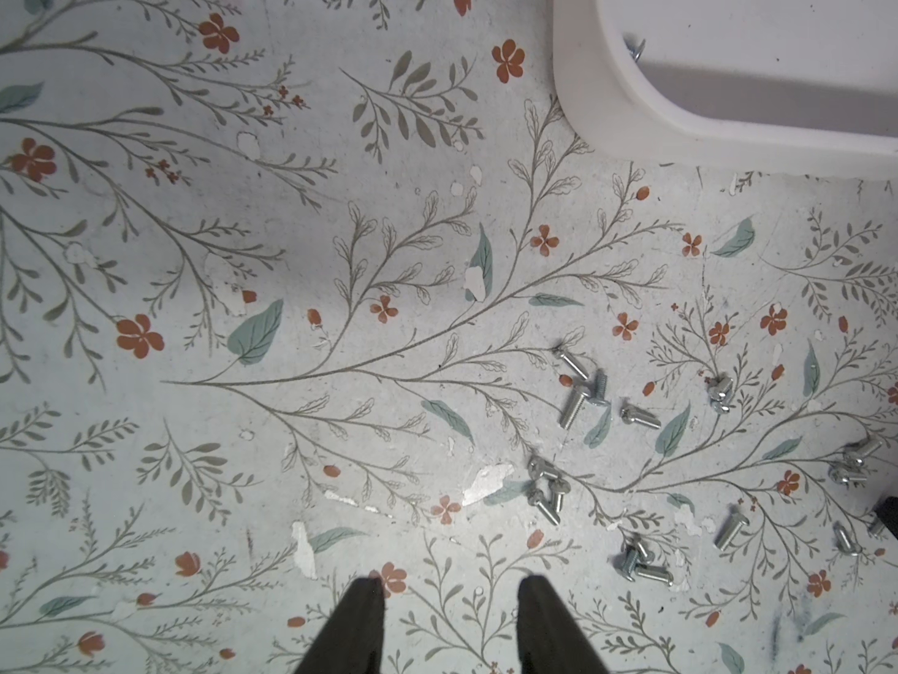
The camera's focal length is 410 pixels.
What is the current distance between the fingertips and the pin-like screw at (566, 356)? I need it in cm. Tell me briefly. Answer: About 14.3 centimetres from the pin-like screw at (566, 356).
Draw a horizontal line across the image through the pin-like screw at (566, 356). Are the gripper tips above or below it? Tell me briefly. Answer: In the image, the gripper tips are below the pin-like screw at (566, 356).
